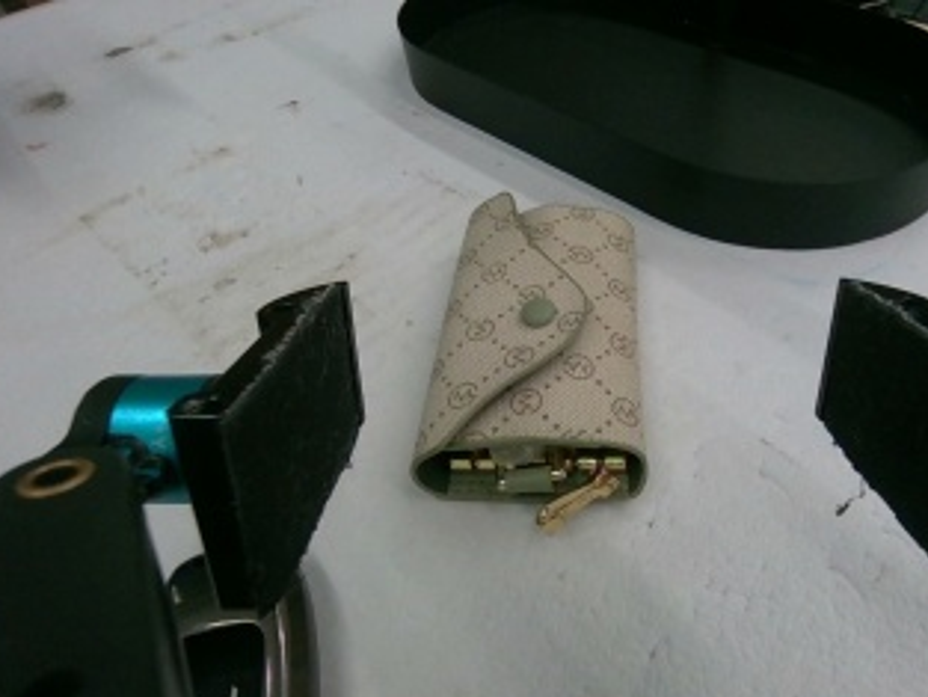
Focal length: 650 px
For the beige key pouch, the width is 5.9 cm.
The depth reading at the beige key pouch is 17.5 cm.
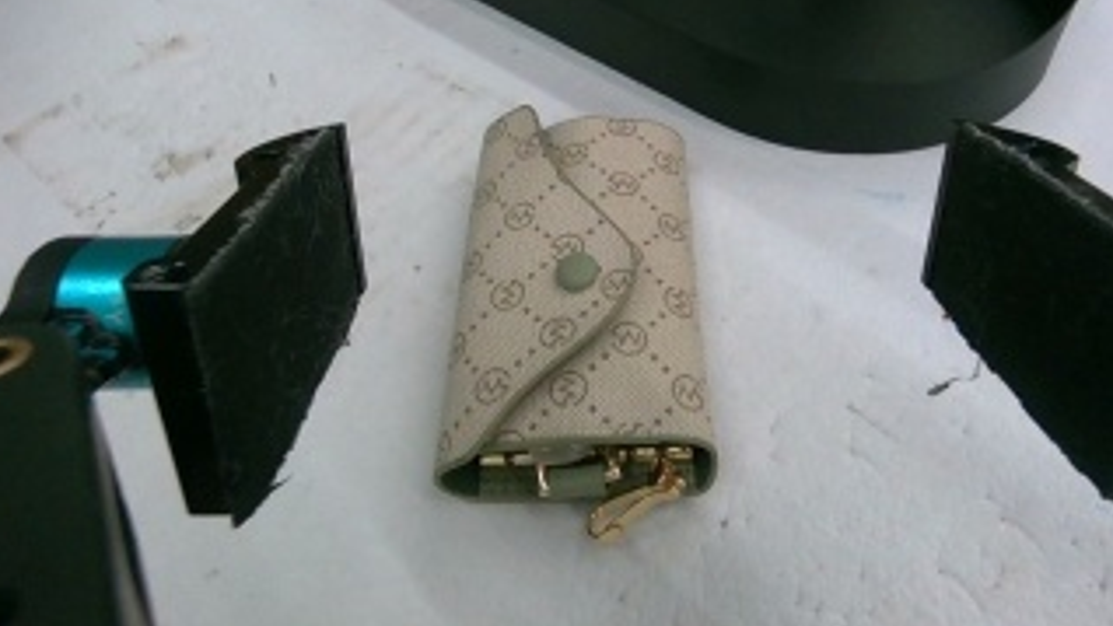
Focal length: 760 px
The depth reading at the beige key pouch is 17.6 cm.
